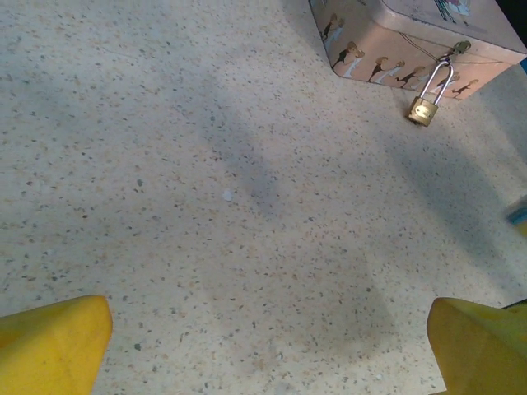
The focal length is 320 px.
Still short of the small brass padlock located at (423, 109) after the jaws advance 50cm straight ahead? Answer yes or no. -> No
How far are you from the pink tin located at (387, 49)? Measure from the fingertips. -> 33.3cm
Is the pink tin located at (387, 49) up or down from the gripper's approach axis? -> Up
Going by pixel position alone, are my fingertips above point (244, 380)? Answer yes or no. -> Yes
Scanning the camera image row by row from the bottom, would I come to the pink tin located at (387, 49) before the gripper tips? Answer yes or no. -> No
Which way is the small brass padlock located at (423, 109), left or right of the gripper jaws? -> Right
